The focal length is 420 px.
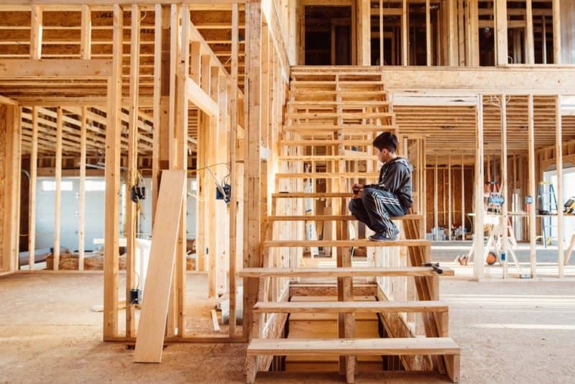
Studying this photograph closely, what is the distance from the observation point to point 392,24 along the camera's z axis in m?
11.6

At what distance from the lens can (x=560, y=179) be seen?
6.48 meters

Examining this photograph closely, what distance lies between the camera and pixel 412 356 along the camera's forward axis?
3422 mm

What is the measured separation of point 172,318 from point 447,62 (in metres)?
8.17

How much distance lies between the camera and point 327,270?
314cm

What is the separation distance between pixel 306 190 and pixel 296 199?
4532mm

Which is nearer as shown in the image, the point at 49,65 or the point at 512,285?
the point at 49,65

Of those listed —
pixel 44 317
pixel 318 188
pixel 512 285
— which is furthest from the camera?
pixel 318 188

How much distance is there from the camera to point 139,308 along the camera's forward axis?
182 inches

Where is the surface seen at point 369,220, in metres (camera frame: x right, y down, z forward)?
(0.69, 0.24, 3.54)

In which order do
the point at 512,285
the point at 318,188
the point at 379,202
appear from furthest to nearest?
the point at 318,188 > the point at 512,285 > the point at 379,202

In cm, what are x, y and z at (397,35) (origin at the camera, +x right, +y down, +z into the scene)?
(318, -450, 1209)

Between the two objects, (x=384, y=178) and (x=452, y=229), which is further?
(x=452, y=229)

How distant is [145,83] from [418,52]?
359 inches

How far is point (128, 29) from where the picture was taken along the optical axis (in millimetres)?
5188

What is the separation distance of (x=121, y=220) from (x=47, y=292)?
7.36 metres

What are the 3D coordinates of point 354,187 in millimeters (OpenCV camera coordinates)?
(592, -41, 3699)

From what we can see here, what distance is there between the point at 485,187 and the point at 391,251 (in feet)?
18.4

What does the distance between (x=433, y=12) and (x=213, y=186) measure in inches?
338

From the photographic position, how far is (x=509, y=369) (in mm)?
2805

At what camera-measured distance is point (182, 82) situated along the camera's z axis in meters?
3.49

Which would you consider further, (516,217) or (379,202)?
(516,217)

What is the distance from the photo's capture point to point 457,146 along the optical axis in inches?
496
